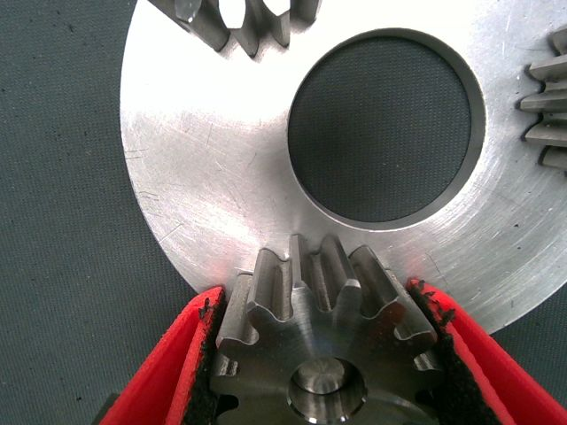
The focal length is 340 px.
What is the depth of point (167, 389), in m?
0.066
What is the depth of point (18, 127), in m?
0.096
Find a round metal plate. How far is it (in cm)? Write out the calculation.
Pixel: (204, 112)
Opposite edges: (128, 165), (537, 165)
Span in the image = 537 - 128 = 409 px
Real span ≈ 11.0 cm
Distance from the camera = focal length · real span / span in the image = 340 · 11.0 / 409 = 9.1 cm
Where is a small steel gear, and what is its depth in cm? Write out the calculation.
Pixel: (325, 341)
Opposite edges: (220, 330), (433, 330)
Span in the image = 433 - 220 = 213 px
Real span ≈ 4.5 cm
Distance from the camera = focal length · real span / span in the image = 340 · 4.5 / 213 = 7.2 cm
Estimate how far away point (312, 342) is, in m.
0.070
